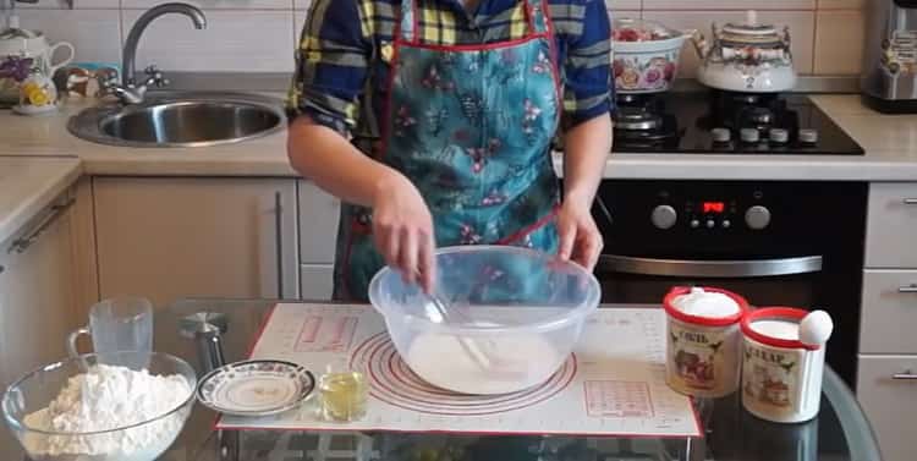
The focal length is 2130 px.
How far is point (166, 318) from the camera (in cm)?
297.7
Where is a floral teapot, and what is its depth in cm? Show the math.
Pixel: (746, 58)
Endpoints: (697, 53), (791, 62)
Size in the image = √((791 - 697)² + (62 - 53)²) = 94 px
True size ≈ 19.4 cm
Distance = focal length · true size / size in the image = 2130 · 19.4 / 94 = 439.6 cm
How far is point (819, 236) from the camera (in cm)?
404.2
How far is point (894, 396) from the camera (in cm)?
414.8
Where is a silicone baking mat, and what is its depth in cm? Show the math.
Pixel: (419, 406)
Endpoints: (251, 355), (691, 402)
Size in the image = √((691 - 251)² + (402 - 355)²) = 443 px
True size ≈ 56.8 cm
Distance = focal length · true size / size in the image = 2130 · 56.8 / 443 = 273.1 cm
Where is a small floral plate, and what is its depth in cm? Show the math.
Pixel: (256, 388)
Endpoints: (197, 393), (314, 383)
Size in the image = √((314 - 197)² + (393 - 383)²) = 117 px
True size ≈ 15.0 cm
Distance = focal length · true size / size in the image = 2130 · 15.0 / 117 = 273.1 cm
